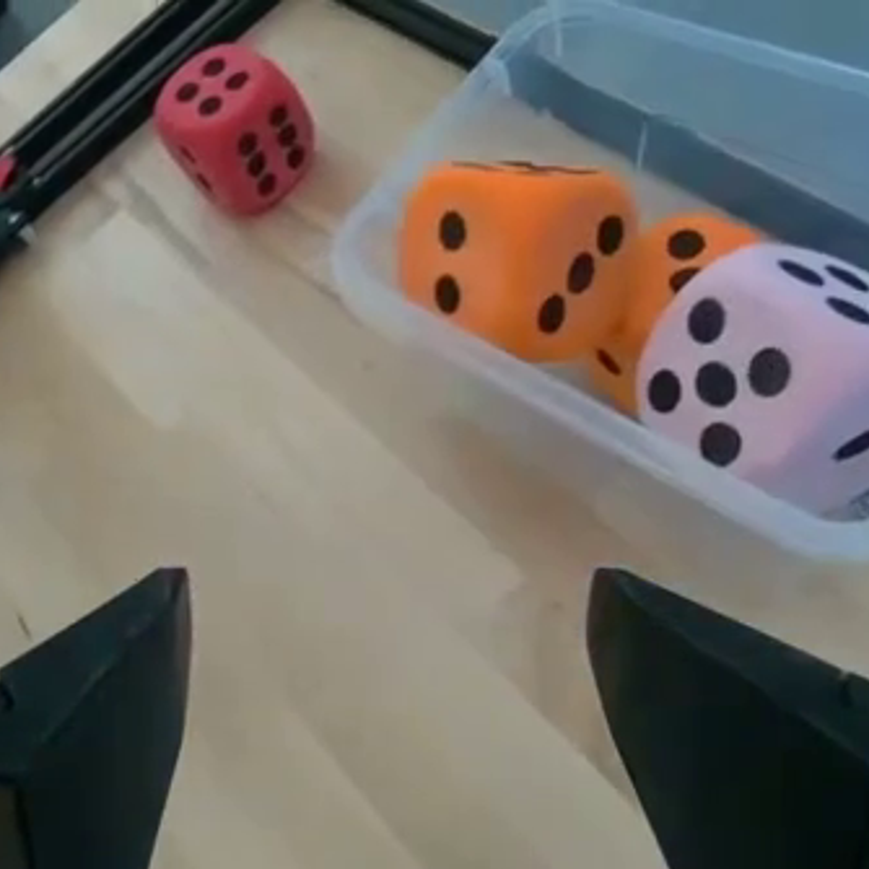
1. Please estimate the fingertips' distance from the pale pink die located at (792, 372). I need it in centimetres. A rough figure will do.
About 24 cm.
